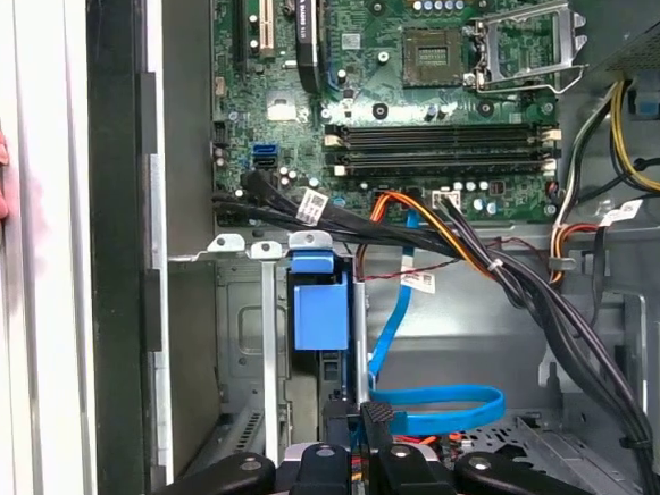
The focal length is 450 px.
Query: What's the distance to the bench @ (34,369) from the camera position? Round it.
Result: 14 inches
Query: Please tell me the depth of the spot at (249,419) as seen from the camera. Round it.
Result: 12 inches
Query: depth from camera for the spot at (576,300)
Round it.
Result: 11 inches
